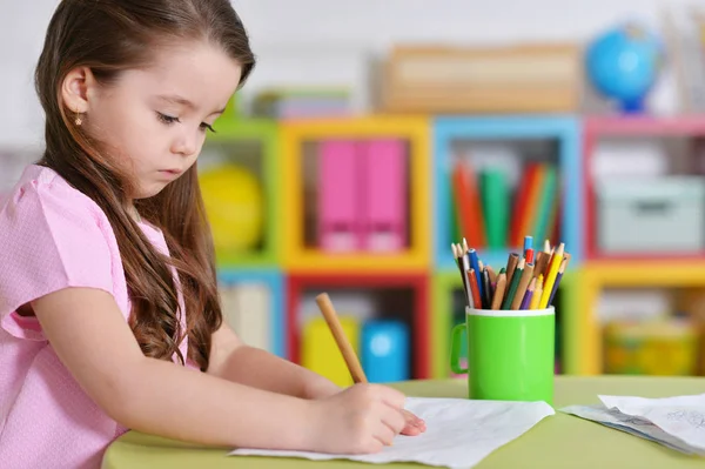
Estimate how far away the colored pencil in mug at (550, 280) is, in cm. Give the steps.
Edges: (562, 242), (541, 309)
True size ~ 10.1 cm
Apparent size = sqrt((562 - 541)**2 + (309 - 242)**2) = 70 px
Focal length ~ 1690 px
Distance = focal length * true size / apparent size = 1690 * 10.1 / 70 = 243.8 cm
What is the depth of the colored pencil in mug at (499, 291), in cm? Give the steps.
Edges: (503, 272), (495, 310)
True size ~ 5.6 cm
Apparent size = sqrt((503 - 495)**2 + (310 - 272)**2) = 39 px
Distance = focal length * true size / apparent size = 1690 * 5.6 / 39 = 242.7 cm
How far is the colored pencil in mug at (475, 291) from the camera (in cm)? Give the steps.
Edges: (470, 268), (479, 309)
True size ~ 6.0 cm
Apparent size = sqrt((479 - 470)**2 + (309 - 268)**2) = 42 px
Distance = focal length * true size / apparent size = 1690 * 6.0 / 42 = 241.4 cm
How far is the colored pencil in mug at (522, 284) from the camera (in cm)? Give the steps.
Edges: (530, 265), (515, 310)
True size ~ 6.7 cm
Apparent size = sqrt((530 - 515)**2 + (310 - 265)**2) = 47 px
Distance = focal length * true size / apparent size = 1690 * 6.7 / 47 = 240.9 cm
